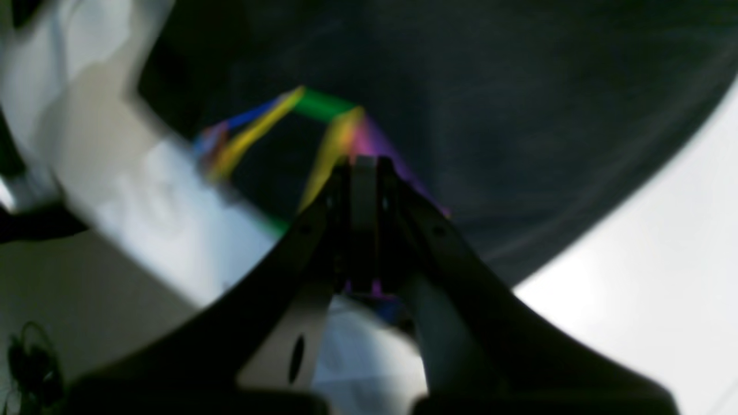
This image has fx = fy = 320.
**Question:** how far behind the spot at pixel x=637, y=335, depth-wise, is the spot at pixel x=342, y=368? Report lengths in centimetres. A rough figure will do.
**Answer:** approx. 4 centimeters

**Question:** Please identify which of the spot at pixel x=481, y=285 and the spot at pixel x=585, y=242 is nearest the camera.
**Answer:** the spot at pixel x=481, y=285

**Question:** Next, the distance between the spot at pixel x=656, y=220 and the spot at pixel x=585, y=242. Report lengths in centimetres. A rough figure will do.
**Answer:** approx. 3 centimeters

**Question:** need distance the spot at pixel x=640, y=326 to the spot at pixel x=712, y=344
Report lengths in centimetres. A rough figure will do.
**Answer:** approx. 3 centimeters

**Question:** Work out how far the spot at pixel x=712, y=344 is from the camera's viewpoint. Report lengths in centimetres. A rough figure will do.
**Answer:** approx. 14 centimeters

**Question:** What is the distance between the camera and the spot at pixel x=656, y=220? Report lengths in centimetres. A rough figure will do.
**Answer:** approx. 14 centimeters

